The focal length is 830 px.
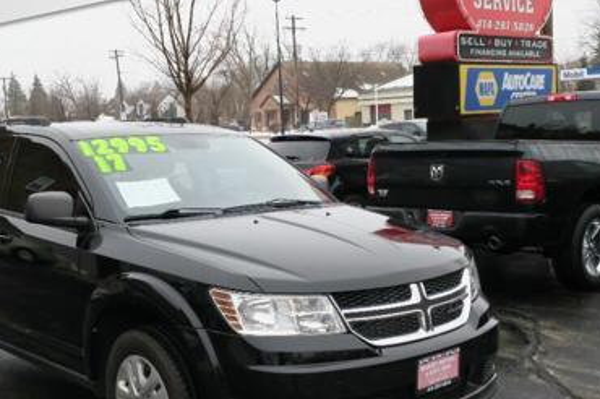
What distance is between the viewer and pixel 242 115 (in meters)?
66.0

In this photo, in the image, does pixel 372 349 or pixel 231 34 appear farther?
pixel 231 34

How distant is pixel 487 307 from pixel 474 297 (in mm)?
96

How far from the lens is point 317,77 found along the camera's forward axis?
219ft

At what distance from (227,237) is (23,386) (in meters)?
2.23

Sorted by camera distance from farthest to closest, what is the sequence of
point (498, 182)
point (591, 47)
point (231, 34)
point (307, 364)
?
point (591, 47)
point (231, 34)
point (498, 182)
point (307, 364)

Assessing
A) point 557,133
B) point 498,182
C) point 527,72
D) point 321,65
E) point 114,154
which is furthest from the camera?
point 321,65

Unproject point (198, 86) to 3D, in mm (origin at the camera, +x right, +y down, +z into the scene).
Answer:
(-2322, -2577, 18948)

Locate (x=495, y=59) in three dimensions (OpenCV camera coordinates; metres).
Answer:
(3.00, -2.16, 13.09)

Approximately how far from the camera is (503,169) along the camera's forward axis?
7.21 metres

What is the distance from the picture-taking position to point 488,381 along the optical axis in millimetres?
3986

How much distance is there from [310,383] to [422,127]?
2932 centimetres

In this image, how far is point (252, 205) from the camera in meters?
4.47

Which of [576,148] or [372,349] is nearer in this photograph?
[372,349]

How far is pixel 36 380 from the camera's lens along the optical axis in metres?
5.34

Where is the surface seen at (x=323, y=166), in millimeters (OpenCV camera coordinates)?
(322, -460, 11589)

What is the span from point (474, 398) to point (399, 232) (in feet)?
2.96

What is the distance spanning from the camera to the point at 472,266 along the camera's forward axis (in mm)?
4244

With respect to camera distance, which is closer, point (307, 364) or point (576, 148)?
point (307, 364)

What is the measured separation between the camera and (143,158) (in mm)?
4495

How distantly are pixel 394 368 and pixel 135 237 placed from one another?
137 centimetres

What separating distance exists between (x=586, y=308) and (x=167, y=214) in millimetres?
4205

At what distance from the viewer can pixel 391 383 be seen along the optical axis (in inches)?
134
